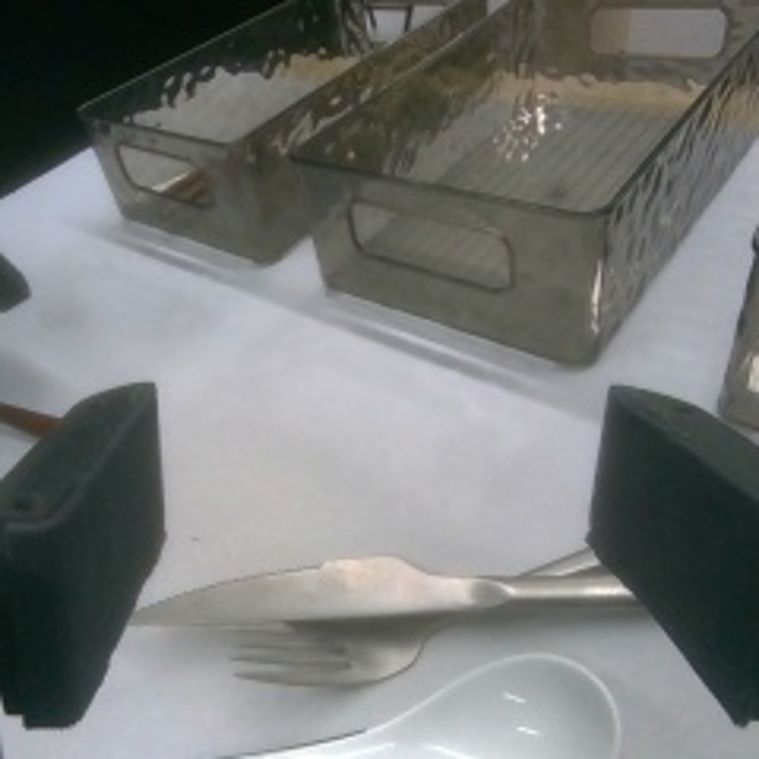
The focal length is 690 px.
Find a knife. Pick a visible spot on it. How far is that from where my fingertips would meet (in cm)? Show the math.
Where the fingertips would meet: pixel (369, 420), depth ≈ 11.2 cm
Knife: pixel (352, 589), depth ≈ 22.2 cm
Ahead = object depth − fingertip depth = 22.2 − 11.2 = 11.0 cm
Right of the fingertips ≈ 0.3 cm
Down from the fingertips ≈ 6.1 cm
Distance = √(ahead² + right² + down²) = √(11.0² + 0.3² + 6.1²) = 12.6 cm
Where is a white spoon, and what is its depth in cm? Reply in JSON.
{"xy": [526, 706], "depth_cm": 18.9}
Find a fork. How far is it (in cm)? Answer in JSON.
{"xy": [324, 656], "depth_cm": 22.0}
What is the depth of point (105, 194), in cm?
51.8
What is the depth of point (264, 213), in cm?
38.1
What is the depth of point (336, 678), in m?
0.216
